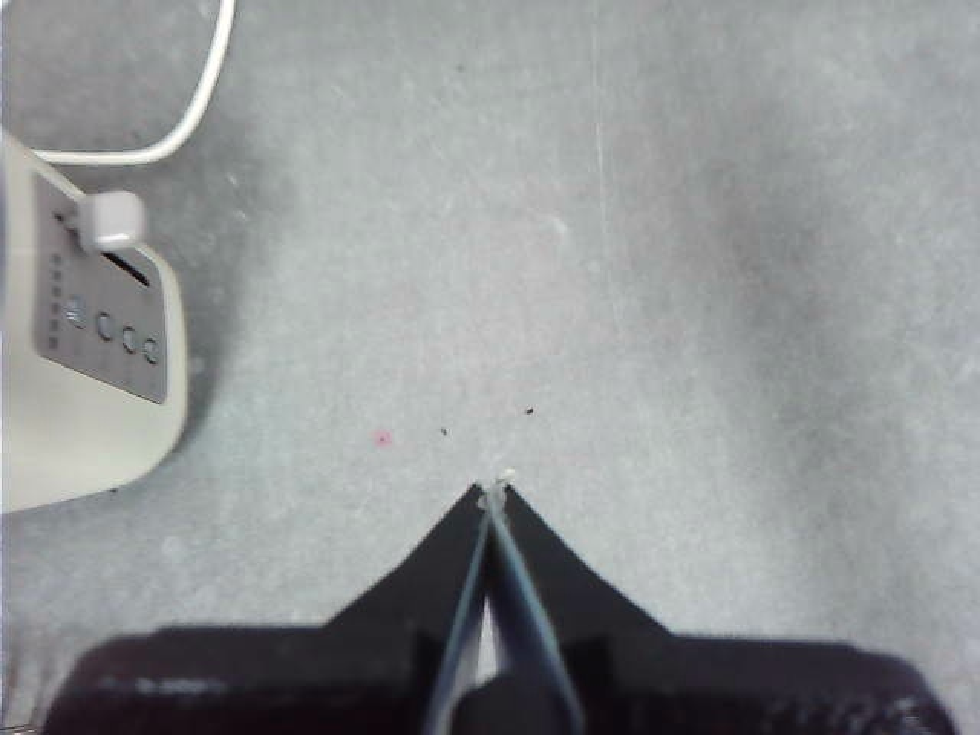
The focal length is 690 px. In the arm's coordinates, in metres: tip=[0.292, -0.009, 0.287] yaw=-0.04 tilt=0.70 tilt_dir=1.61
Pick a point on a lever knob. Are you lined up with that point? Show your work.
Lever knob: at (107, 219)
Going straight down, the gripper lands at: (525, 564)
Error right in the image ≈ -0.180 m
Error up in the image ≈ 0.136 m
Image right, in the arm's axes = (cos(yaw), sin(yaw)) = (cos(-0.04), sin(-0.04)) = (0.999, -0.040)
Image up, in the arm's axes = (-sin(yaw), cos(yaw)) = (0.040, 0.999)
Move = error right * image right + error up * image up = -0.180 * (0.999, -0.040) + 0.136 * (0.040, 0.999) = (-0.174, 0.143) m
New position = tip + move = (0.292, -0.009) + (-0.174, 0.143) = (0.118, 0.134) m
Length of the move = sqrt((-0.174)^2 + 0.143^2) = 0.225 m
Lined up (within 0.02 m)? 0.225 >= 0.02, so no
